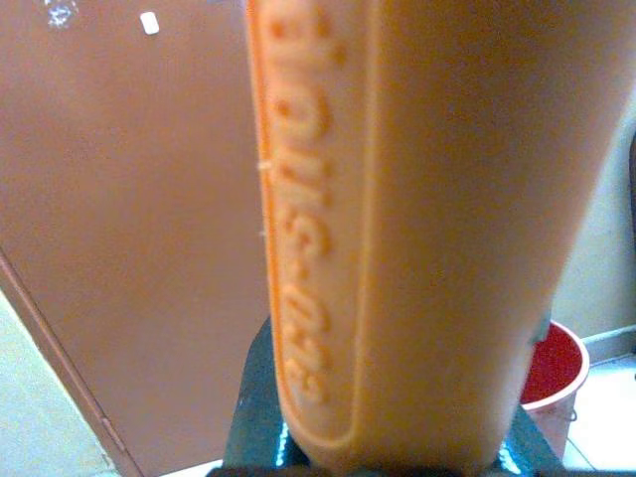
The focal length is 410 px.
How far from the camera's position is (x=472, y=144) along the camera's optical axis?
46 mm

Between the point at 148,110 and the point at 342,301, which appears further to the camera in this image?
the point at 148,110

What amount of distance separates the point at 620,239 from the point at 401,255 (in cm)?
108.7

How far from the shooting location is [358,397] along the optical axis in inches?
2.53

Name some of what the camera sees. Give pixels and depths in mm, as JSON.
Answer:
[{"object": "upright broom handle", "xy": [397, 229], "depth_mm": 52}]

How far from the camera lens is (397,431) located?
6.5 centimetres

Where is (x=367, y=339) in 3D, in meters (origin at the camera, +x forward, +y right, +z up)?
(0.060, 0.006, -0.015)

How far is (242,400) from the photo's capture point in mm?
75

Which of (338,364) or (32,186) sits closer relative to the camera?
(338,364)

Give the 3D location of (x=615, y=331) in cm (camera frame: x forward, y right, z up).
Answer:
(100.9, 72.8, -23.3)

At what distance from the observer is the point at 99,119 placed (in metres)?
0.648

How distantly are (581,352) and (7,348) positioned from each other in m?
1.104

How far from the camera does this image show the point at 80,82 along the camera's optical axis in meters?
0.624

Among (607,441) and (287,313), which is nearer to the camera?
(287,313)

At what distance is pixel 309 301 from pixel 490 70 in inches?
1.56

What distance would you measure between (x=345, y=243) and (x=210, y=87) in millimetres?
673

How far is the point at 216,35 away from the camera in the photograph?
62.5 centimetres

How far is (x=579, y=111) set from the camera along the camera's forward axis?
45 millimetres
